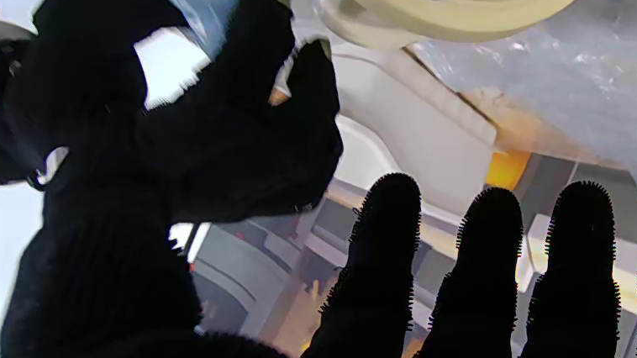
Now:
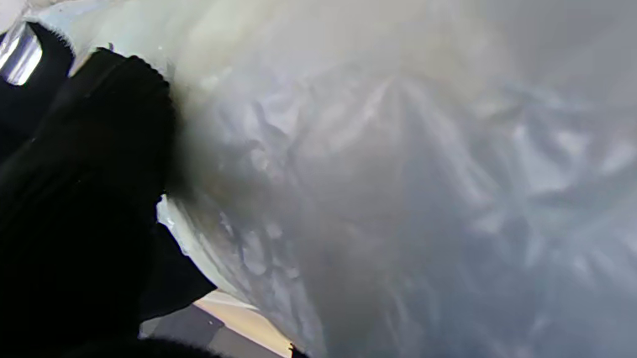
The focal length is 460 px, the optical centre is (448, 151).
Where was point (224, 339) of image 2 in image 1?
[436, 258]
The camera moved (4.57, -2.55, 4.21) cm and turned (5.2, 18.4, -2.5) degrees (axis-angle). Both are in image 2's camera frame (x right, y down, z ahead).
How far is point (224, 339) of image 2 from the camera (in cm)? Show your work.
Match in image 1: (436, 258)
Lens distortion: small
Without the rotation = (436, 258) rotated by (-5.2, -18.4, 2.5) degrees = (273, 308)
Shift in x = 273 - 224 = 49 px
Pixels from centre = 273 - 448 = -175 px
Depth = (focal length * move right - pixels from centre * move ahead) / shift = (460 * 4.57 - (-175) * 4.21) / 49 = (2102.2 - (-736.75)) / 49 = 2838.95 / 49 = 57.9 cm
